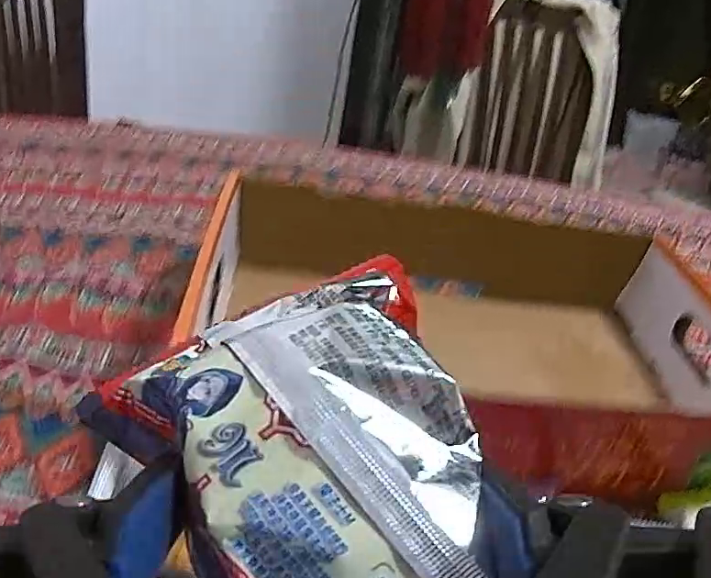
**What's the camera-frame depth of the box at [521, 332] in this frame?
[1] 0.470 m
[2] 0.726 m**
1

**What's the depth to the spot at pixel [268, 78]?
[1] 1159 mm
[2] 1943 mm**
2

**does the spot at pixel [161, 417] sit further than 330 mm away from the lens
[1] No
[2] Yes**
1

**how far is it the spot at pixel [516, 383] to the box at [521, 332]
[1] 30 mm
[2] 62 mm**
2

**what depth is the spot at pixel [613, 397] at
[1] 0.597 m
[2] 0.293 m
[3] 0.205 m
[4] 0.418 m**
4

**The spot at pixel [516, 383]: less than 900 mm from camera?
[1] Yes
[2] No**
1

